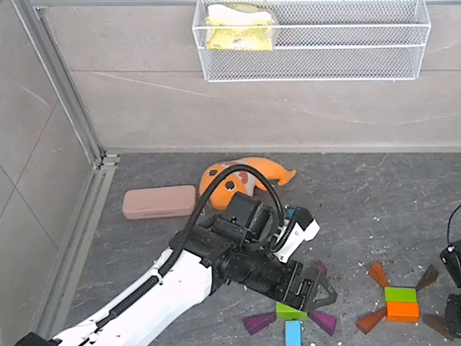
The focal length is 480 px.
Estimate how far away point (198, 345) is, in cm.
91.1
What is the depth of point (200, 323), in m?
0.94
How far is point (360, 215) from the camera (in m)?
1.11
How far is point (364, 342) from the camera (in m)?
0.91
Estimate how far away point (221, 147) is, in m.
1.26
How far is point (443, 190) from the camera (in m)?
1.15
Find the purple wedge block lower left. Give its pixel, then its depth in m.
(253, 323), 0.919 m
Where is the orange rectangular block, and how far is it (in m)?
(397, 311), 0.917 m
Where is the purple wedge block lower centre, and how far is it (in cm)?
(329, 323), 92.0 cm
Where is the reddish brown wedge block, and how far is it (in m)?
(366, 323), 0.912 m
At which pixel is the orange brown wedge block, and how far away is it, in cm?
(376, 271), 98.8 cm
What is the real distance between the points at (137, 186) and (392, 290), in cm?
65.0
